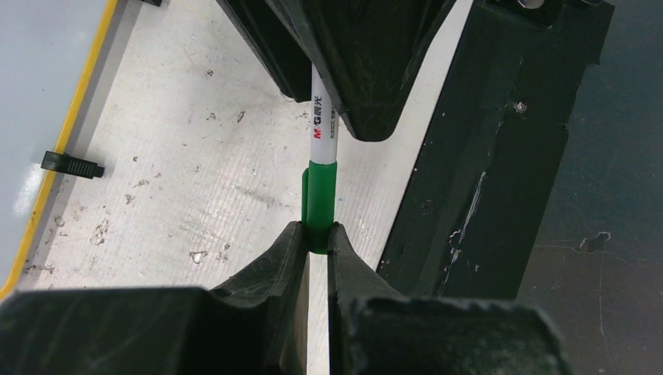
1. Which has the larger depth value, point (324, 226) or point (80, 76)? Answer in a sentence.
That would be point (80, 76).
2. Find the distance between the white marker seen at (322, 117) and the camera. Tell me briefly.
11.8 centimetres or so.
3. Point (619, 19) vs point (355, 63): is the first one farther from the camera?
yes
